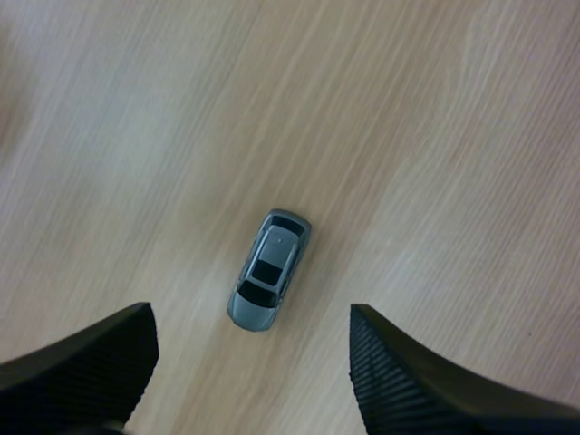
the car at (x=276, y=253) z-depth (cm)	18
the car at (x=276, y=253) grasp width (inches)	1
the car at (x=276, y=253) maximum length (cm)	7
